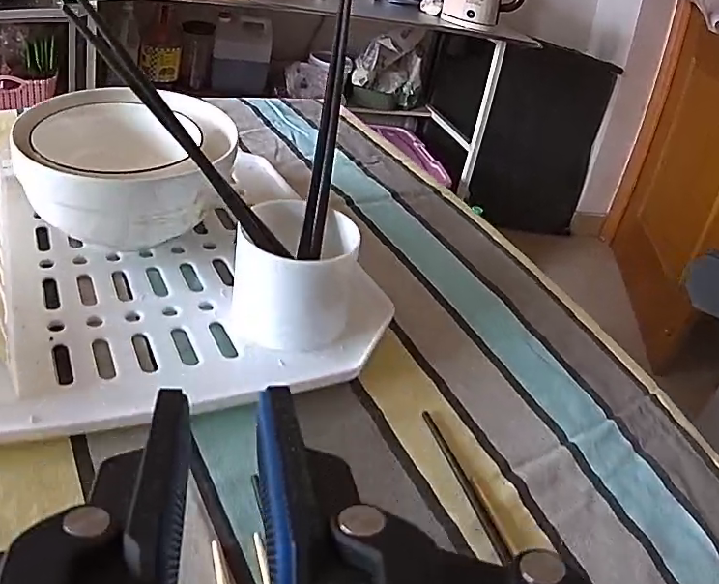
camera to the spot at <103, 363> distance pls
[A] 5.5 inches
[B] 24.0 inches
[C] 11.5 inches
C
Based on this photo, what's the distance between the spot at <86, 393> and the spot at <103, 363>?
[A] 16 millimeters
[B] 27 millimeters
B
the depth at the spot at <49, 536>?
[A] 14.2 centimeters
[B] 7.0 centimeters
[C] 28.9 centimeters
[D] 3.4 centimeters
B
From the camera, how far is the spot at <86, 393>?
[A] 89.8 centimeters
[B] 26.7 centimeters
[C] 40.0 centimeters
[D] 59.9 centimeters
B
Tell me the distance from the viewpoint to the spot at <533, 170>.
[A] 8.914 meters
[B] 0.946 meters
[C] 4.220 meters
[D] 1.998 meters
D
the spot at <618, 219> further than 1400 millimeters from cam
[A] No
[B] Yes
B
